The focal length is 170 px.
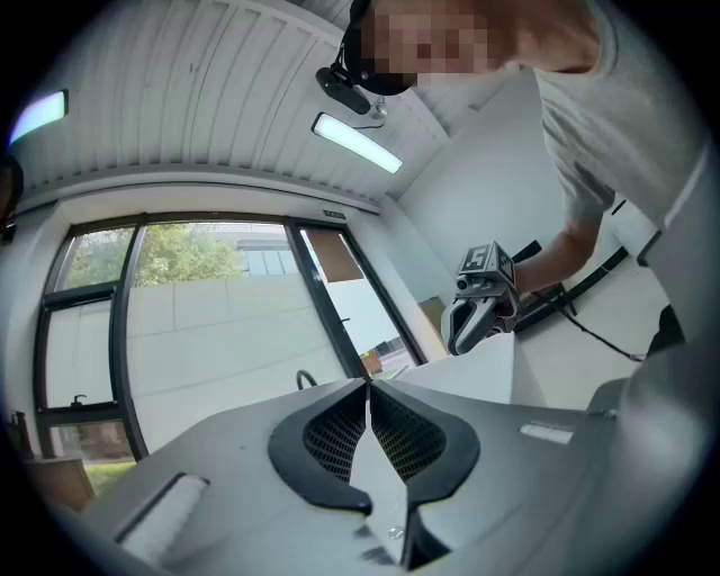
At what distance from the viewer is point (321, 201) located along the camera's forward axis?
208.1 centimetres

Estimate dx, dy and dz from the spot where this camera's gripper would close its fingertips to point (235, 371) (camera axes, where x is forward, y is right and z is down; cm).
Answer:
(100.5, -106.0, 64.0)

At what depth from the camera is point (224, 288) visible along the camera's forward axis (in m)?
1.365

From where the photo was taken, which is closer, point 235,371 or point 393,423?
point 393,423

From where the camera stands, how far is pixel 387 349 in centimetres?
203.5

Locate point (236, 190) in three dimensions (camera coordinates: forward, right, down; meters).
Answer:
(1.421, -1.360, -1.038)

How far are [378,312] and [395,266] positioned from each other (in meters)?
0.672

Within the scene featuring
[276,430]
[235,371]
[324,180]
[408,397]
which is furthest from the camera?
[324,180]

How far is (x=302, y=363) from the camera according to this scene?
57.28 inches

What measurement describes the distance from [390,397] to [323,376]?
5.519 feet

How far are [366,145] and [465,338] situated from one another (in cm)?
187.0

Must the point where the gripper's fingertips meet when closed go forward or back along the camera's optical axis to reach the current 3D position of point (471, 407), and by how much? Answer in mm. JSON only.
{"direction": "back", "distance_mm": 51}

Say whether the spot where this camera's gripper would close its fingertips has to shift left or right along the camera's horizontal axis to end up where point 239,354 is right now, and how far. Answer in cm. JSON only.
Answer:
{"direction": "left", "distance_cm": 106.5}

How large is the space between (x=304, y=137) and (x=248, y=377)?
2331 millimetres

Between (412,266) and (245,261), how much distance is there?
217.0 centimetres

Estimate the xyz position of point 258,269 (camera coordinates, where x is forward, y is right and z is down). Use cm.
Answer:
(166.6, -114.9, -19.7)

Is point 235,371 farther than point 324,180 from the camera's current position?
No

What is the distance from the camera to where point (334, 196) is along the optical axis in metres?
2.092

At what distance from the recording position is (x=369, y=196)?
8.123 ft

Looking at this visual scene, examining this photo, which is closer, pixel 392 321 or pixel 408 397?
pixel 408 397

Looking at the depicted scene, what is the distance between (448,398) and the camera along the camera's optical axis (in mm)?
71

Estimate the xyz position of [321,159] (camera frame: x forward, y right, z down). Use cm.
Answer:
(166.1, -49.5, -148.8)

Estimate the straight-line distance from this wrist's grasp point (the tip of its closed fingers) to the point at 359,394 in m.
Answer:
0.024

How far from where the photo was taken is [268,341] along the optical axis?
138.8cm

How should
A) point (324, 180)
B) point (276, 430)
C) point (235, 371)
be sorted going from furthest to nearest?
point (324, 180) → point (235, 371) → point (276, 430)

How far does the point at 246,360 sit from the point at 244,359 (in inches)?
0.84

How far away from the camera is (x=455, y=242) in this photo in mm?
2146
